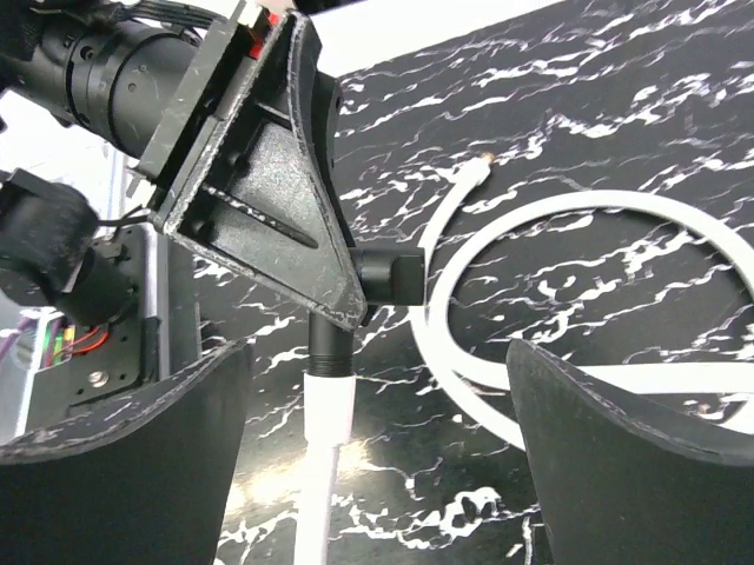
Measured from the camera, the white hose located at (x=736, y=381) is 0.218 m away.
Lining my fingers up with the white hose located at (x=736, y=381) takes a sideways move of 0.172 m right.
